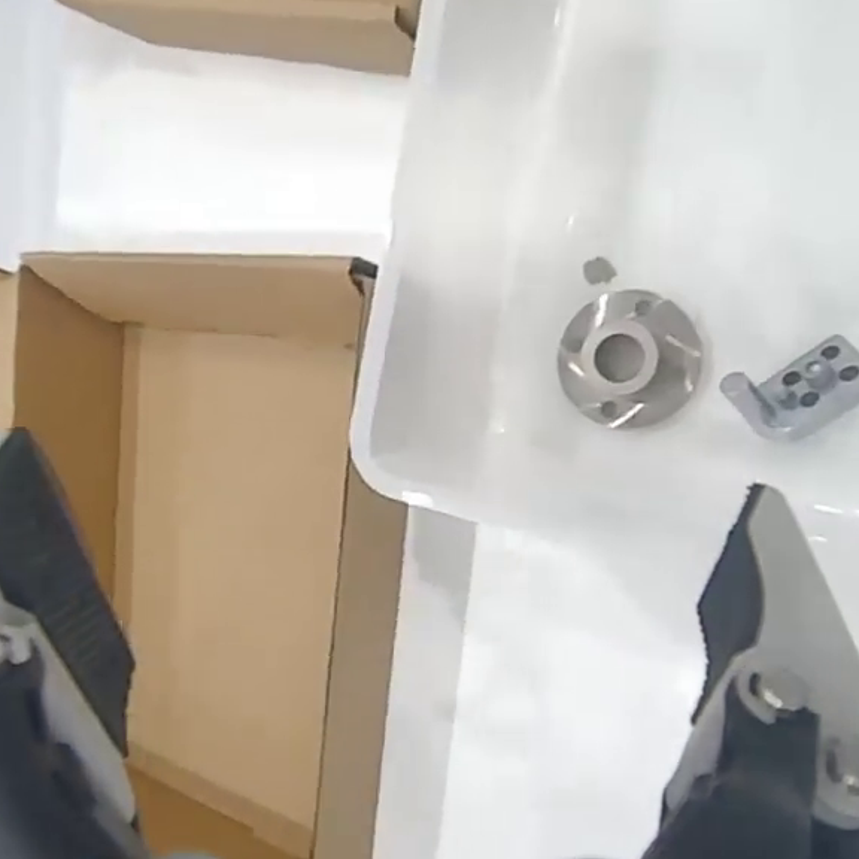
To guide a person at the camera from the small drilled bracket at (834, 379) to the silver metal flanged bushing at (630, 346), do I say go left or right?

left

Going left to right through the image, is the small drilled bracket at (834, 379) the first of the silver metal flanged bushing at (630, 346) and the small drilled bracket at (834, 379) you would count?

no

